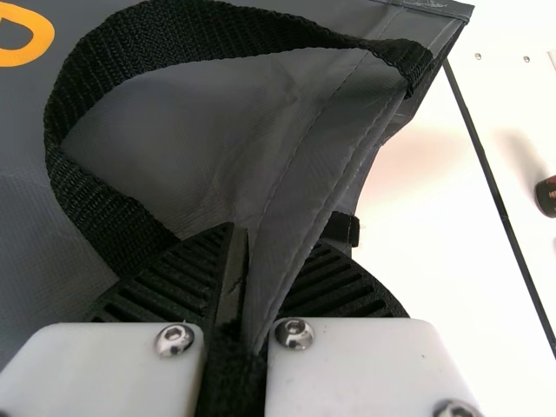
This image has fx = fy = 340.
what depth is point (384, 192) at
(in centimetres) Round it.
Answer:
41 cm
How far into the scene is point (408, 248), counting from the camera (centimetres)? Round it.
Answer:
40 cm
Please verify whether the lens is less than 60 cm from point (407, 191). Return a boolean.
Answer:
true
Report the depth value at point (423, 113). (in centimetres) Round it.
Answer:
47 cm
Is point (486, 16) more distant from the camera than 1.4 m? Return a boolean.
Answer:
false
